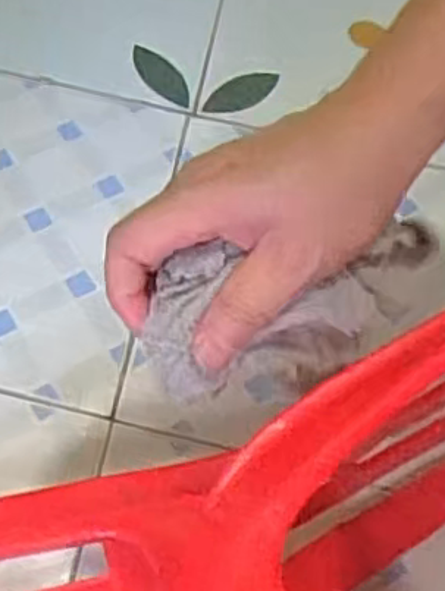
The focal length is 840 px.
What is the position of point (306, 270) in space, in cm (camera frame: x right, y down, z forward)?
(3.1, -1.0, 33.1)

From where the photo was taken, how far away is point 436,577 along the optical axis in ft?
1.999

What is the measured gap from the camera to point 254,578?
302 millimetres

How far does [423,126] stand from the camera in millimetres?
336

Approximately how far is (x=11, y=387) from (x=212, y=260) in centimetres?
32.2

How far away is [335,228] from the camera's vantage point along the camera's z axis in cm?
32.7

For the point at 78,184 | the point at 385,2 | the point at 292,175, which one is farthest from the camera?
the point at 385,2

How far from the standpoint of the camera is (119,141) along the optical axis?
0.744 m

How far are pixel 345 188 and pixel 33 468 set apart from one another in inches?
14.11

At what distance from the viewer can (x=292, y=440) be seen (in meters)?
0.348

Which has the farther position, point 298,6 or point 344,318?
point 298,6

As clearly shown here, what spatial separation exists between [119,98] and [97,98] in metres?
0.021

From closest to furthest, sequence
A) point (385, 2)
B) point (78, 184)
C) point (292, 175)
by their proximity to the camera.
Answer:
point (292, 175) < point (78, 184) < point (385, 2)

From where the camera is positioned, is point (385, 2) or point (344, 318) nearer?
point (344, 318)

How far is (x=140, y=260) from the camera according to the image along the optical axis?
0.344 m

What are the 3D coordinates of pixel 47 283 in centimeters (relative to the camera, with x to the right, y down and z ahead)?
(-13.8, -0.9, 65.9)

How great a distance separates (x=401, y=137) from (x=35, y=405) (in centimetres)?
37.3

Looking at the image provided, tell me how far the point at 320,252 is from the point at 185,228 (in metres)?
0.053

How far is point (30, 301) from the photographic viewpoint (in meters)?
0.646

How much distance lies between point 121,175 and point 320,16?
1.080ft

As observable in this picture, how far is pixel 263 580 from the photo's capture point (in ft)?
0.988

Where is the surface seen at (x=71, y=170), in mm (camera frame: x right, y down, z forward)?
(-132, -109, 721)
